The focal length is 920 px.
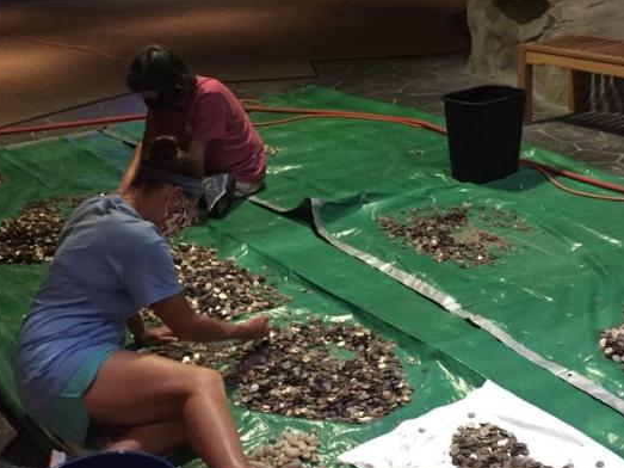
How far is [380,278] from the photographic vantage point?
372 cm

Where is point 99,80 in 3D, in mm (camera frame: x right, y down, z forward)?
(-1786, -1294, 7789)

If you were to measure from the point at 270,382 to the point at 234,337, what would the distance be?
0.29m

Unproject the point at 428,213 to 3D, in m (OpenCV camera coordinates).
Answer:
(0.55, -0.10, 4.33)

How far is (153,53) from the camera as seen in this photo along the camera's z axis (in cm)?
393

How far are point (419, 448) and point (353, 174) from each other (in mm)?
2496

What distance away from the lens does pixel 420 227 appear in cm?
413

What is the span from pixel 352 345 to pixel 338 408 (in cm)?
41

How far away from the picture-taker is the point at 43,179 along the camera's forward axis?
5134 millimetres

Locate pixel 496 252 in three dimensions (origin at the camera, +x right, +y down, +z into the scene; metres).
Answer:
(0.79, 0.08, 3.88)

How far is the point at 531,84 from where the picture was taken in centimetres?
617

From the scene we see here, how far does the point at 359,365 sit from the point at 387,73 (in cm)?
473

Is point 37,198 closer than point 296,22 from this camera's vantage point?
Yes

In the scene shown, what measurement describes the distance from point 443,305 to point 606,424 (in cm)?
90

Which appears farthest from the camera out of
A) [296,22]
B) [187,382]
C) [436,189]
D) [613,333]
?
[296,22]

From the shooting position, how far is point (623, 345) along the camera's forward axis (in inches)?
120

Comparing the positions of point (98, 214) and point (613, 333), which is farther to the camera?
point (613, 333)

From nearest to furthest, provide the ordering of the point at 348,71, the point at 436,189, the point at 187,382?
the point at 187,382 → the point at 436,189 → the point at 348,71

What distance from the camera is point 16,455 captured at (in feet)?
9.24

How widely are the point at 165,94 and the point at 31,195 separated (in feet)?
4.22

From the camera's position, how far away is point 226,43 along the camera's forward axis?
9.21 metres

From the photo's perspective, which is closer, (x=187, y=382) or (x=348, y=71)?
(x=187, y=382)

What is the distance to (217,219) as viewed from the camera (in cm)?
446
